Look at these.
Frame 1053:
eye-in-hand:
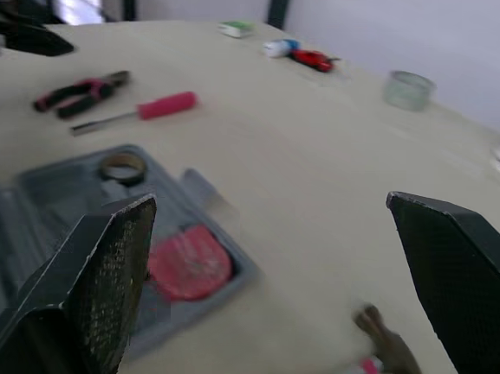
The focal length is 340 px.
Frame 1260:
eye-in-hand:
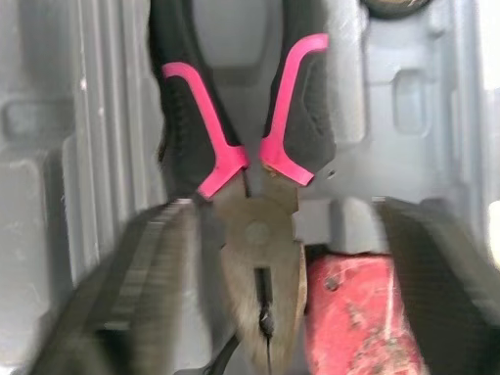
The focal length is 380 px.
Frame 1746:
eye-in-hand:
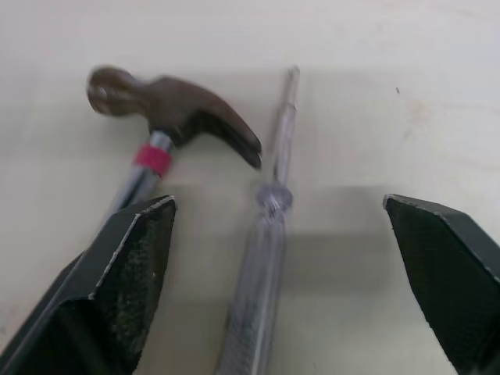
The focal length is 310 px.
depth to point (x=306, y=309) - 9 centimetres
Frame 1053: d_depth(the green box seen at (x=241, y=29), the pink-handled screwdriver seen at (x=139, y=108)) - 33 centimetres
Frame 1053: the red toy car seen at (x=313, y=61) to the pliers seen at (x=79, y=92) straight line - 43 centimetres
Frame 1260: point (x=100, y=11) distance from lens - 11 centimetres
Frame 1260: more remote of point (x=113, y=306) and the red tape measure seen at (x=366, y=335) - the red tape measure seen at (x=366, y=335)
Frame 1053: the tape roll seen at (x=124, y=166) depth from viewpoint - 33 centimetres
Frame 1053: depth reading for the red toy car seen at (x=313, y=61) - 66 centimetres
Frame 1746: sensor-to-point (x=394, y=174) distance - 11 centimetres
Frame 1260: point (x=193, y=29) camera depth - 11 centimetres
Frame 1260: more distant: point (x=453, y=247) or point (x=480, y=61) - point (x=480, y=61)
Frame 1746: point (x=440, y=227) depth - 7 centimetres
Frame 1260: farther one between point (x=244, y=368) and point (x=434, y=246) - point (x=244, y=368)
